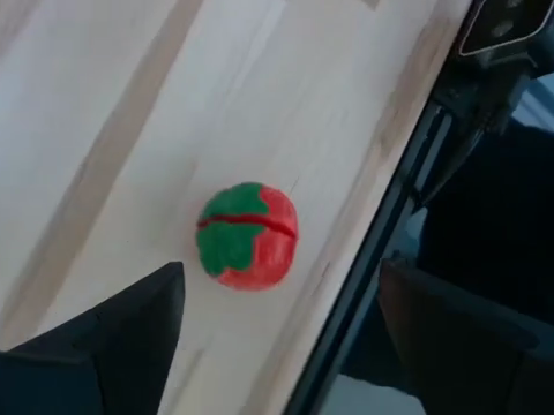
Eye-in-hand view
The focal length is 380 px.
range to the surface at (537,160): 10.2 in.
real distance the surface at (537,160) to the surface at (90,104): 10.6 in.
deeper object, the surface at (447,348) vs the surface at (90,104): The surface at (90,104).
